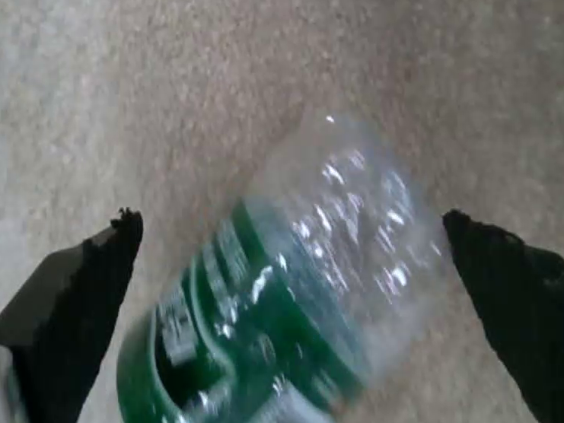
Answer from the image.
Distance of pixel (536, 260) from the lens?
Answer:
Depth: 9.3 cm.
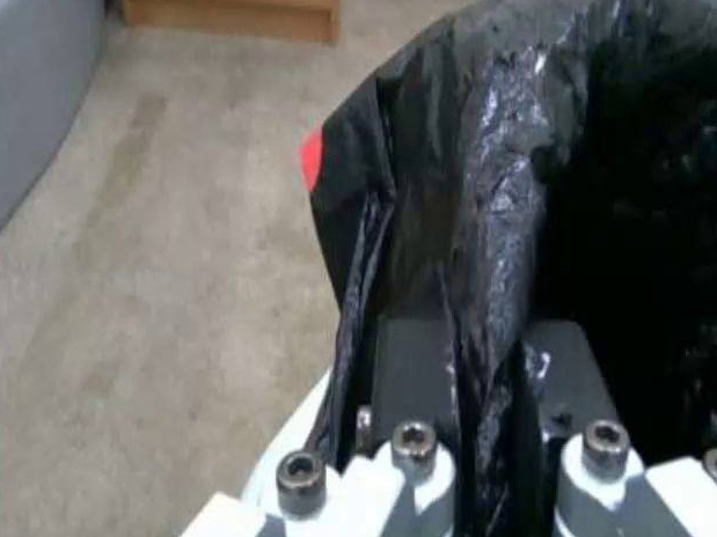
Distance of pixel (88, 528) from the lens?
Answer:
Depth: 51.6 cm.
